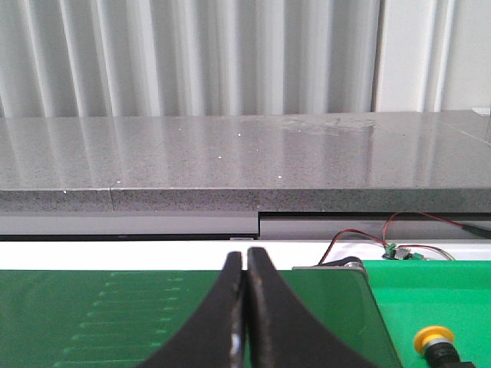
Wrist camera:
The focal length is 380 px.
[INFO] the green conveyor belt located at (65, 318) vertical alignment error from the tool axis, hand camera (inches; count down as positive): +6.8
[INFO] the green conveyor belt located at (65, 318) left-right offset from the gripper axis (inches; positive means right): -6.5
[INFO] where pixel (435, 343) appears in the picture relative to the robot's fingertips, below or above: below
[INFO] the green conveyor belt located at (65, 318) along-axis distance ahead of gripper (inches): 7.1
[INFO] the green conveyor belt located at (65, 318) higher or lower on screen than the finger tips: lower
